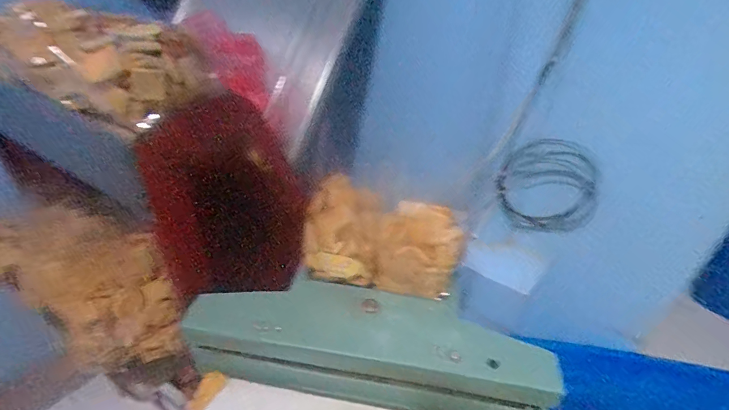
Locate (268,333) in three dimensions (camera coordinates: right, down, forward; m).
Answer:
(-0.116, 0.155, 0.506)

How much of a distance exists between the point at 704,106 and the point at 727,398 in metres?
0.648

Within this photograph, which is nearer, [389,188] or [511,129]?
[511,129]

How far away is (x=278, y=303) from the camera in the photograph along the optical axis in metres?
0.542

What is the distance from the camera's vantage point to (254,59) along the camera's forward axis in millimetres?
733

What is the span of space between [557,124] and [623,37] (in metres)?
0.174

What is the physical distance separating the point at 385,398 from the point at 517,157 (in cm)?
52.9

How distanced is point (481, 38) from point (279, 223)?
1.857ft

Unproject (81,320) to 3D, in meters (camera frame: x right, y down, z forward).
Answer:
(-0.450, 0.184, 0.662)

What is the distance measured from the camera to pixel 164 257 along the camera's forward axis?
877mm

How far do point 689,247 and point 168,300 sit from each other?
102.4 centimetres

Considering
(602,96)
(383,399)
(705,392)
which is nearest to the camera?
(383,399)

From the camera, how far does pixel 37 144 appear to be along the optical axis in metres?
0.656

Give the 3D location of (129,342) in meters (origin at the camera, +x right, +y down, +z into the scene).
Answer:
(-0.380, 0.223, 0.677)

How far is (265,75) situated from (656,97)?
0.731 metres

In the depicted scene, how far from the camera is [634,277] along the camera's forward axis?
0.944 metres

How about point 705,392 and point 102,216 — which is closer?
point 102,216

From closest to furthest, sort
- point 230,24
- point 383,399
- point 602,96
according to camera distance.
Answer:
1. point 383,399
2. point 230,24
3. point 602,96

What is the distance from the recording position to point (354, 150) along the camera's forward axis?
93.2 centimetres

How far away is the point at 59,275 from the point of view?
2.563 feet

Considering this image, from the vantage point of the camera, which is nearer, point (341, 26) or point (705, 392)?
point (341, 26)

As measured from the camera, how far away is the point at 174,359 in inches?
28.48

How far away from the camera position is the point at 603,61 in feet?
2.427
